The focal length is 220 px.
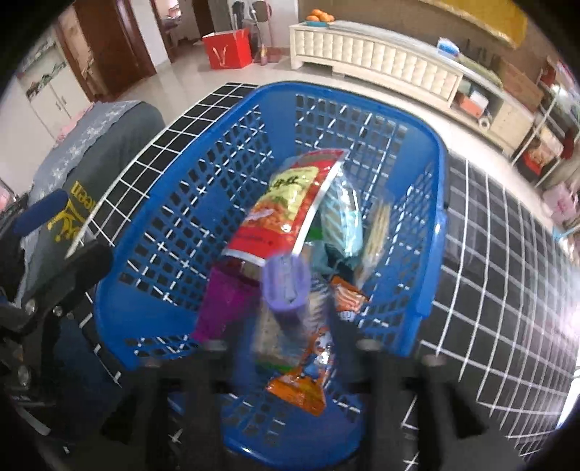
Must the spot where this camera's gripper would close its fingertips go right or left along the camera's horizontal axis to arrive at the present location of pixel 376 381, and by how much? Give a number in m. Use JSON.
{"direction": "right", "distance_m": 0.027}

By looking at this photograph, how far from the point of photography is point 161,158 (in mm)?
323

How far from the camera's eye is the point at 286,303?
92 mm

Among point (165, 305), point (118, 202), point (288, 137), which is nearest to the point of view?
point (165, 305)

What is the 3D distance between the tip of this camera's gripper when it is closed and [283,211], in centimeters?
7.8

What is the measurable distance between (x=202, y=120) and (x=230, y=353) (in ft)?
1.397

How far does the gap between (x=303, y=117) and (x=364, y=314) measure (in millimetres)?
194

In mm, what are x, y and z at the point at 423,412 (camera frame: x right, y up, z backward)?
(44, -55, -48)

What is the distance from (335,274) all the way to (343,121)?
14.8 centimetres

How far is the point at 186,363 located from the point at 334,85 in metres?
1.552

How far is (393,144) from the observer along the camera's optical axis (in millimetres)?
178

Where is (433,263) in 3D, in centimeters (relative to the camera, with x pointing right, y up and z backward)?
(7.4, -0.9, -9.8)

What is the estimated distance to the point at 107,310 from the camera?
100mm

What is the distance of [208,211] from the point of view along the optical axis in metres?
0.184

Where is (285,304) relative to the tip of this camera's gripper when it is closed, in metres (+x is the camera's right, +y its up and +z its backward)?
(-0.004, 0.012, 0.037)

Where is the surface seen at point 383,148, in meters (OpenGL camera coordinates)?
(0.090, 0.096, -0.187)

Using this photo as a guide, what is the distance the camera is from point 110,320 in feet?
0.325

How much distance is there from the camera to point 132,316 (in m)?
0.121

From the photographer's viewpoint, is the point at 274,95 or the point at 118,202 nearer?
the point at 274,95

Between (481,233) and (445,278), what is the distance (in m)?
0.113

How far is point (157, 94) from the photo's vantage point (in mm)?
1362

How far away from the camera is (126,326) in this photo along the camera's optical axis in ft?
0.364

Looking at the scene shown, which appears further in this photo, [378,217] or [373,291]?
[378,217]

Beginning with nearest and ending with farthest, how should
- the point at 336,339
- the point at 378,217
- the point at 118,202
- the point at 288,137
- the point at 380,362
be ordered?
the point at 380,362, the point at 336,339, the point at 378,217, the point at 288,137, the point at 118,202

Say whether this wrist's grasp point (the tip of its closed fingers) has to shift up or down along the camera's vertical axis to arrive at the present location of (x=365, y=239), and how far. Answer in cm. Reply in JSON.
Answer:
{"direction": "up", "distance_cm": 4.2}

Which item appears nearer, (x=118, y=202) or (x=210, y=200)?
(x=210, y=200)

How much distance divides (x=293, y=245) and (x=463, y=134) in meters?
1.512
